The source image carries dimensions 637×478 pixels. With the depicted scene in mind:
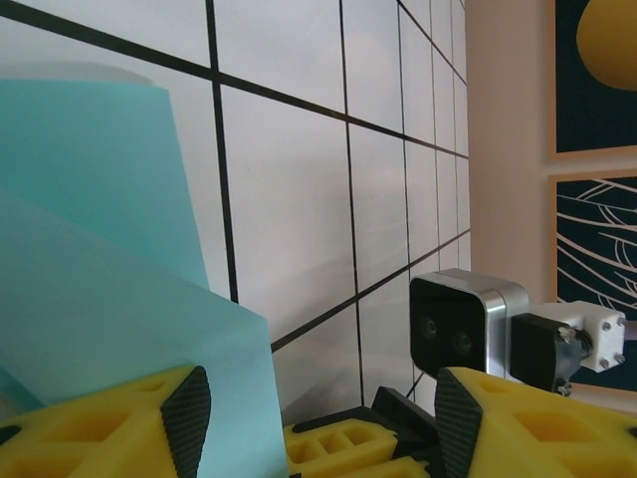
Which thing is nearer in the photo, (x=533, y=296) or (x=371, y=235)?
(x=371, y=235)

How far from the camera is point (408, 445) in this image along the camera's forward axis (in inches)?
5.63

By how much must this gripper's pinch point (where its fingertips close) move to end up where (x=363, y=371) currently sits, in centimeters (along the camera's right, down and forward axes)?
(2.7, 4.4, 14.0)

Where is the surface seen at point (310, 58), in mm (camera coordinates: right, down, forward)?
(-3, -85, 182)

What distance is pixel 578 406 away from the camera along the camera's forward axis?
2.76 inches

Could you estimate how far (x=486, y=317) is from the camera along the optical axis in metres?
0.13

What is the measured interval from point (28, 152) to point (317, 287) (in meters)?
0.13

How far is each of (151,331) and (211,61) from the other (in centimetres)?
8.9

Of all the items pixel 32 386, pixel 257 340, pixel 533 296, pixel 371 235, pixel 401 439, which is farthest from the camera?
pixel 533 296

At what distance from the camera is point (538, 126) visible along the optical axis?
56.1 centimetres

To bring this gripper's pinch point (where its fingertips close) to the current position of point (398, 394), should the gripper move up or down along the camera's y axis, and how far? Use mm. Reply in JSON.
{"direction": "down", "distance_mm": 36}

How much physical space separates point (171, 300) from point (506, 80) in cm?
62.2

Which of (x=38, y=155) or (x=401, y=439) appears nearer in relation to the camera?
(x=38, y=155)

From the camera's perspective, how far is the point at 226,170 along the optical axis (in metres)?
0.13

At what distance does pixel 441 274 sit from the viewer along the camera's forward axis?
16.3 cm

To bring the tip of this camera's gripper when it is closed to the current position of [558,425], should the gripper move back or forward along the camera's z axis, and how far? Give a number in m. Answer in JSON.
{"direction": "back", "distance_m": 0.024}

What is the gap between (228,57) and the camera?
0.14 meters

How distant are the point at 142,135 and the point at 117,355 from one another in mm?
58

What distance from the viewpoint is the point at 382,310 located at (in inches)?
10.33

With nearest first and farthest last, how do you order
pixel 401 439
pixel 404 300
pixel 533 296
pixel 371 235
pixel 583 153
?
pixel 401 439 < pixel 371 235 < pixel 404 300 < pixel 583 153 < pixel 533 296

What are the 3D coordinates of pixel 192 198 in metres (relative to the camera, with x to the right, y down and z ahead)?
(-0.038, -0.013, 0.122)

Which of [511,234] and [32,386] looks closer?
[32,386]

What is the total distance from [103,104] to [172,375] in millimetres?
68

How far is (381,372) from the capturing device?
0.26 m

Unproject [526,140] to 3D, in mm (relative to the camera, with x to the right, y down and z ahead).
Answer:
(306, -147, 571)

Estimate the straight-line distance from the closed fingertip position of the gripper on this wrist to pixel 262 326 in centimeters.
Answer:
2.3

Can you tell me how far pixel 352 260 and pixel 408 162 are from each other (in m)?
0.13
